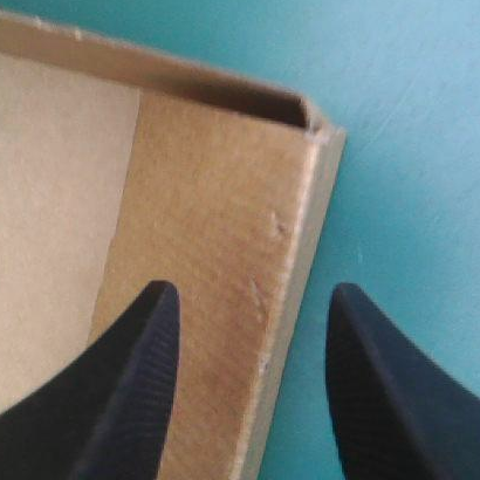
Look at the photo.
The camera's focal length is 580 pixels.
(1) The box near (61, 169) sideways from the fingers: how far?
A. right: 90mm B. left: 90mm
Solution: B
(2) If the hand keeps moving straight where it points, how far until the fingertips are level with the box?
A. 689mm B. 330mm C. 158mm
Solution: C
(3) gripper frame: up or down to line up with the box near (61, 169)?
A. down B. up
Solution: A
